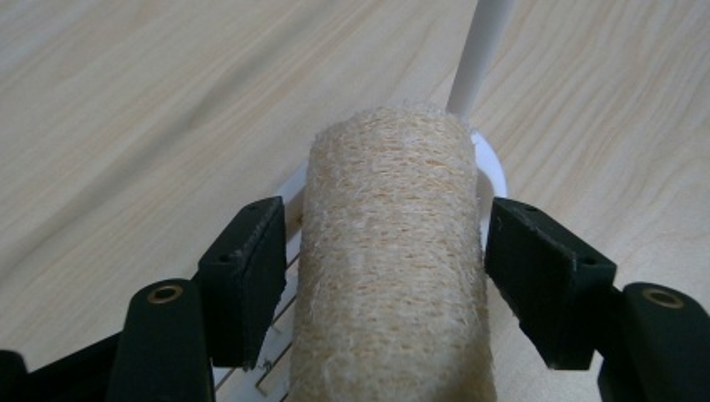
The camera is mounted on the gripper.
From the look of it, the spot at pixel [665, 213] is 13.2 cm from the camera.
The camera is separated from the spot at pixel [339, 29] by 17.0 cm.
Depth-wise, of the spot at pixel [466, 317] and the spot at pixel [571, 138], the nearer is the spot at pixel [466, 317].
As for the spot at pixel [332, 211] and the spot at pixel [300, 124], the farther away is the spot at pixel [300, 124].
